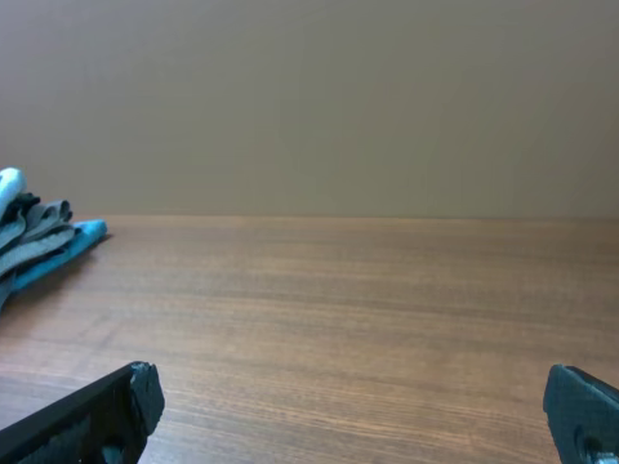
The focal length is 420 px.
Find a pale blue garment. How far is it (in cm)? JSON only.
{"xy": [92, 230], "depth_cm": 64.9}
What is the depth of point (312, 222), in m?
0.646
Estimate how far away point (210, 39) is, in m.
0.577
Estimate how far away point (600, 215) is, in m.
0.560
